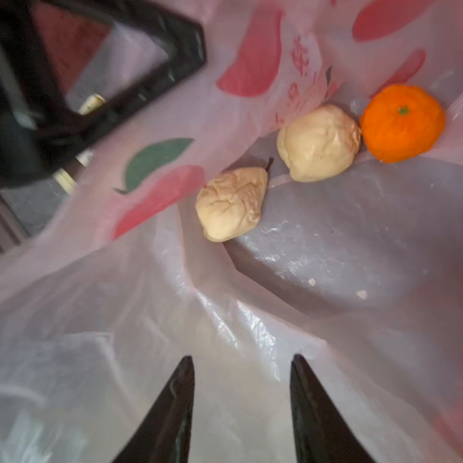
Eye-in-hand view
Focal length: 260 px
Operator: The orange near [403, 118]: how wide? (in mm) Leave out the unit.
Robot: 66
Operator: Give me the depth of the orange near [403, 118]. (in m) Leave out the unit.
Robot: 0.229
